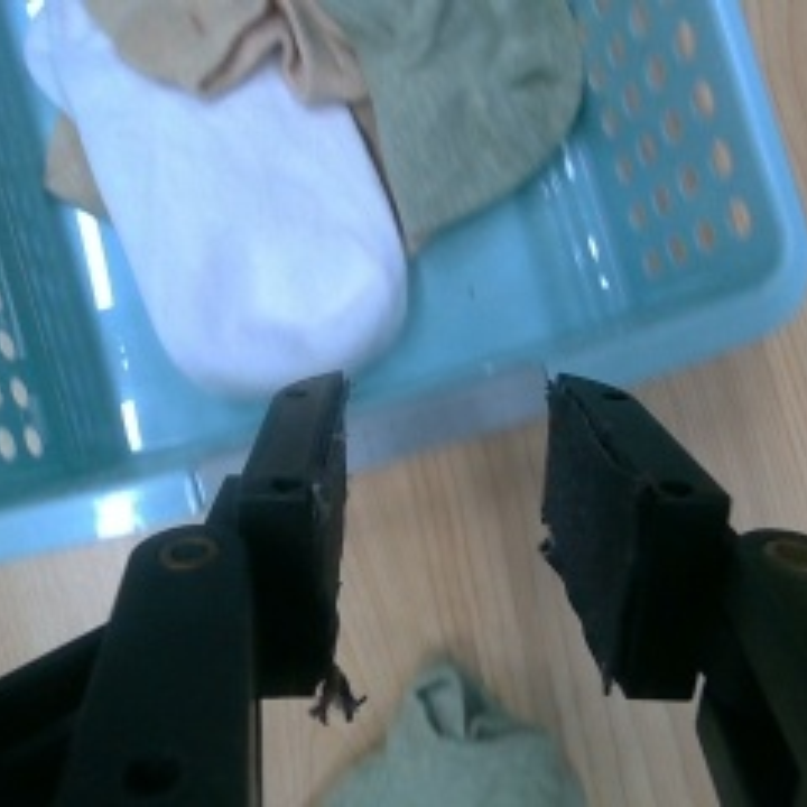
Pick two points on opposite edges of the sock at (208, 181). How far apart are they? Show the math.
Actual size ≈ 7.7 cm
Edge pixels: (117, 226), (347, 115)
Apparent size = √((347 - 117)² + (226 - 115)²) = 255 px
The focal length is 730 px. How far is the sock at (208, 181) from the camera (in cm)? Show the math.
Distance = focal length · actual size / apparent size = 730 · 7.7 / 255 = 22.0 cm
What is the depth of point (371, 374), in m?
0.236
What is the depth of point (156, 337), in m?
0.239
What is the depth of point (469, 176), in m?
0.215
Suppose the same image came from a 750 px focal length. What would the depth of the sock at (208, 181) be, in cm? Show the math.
Distance = focal length · actual size / apparent size = 750 · 7.7 / 255 = 22.6 cm
